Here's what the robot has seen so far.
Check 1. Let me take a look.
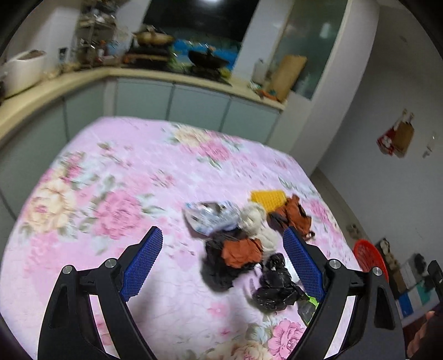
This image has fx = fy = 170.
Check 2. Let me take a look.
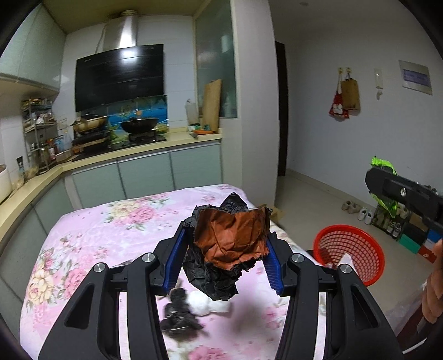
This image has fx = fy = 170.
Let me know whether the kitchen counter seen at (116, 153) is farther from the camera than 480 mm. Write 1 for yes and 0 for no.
1
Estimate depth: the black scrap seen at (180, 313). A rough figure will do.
165 mm
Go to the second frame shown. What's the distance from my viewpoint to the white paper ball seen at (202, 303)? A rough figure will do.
198 mm
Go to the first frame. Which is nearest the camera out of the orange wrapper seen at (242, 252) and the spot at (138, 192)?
The orange wrapper seen at (242, 252)
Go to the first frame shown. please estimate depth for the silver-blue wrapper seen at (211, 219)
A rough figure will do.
225 mm
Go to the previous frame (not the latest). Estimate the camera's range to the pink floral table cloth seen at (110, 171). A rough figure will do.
254 mm
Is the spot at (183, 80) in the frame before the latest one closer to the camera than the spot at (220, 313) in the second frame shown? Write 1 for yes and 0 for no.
0
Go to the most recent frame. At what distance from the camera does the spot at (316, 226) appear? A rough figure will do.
1353 mm
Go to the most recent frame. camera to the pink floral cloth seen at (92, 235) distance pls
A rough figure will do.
340 mm
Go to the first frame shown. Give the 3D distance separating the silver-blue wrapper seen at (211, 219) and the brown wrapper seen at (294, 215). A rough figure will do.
135 mm
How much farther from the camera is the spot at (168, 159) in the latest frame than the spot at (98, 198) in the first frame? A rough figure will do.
897 mm
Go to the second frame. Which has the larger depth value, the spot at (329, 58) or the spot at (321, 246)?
The spot at (329, 58)
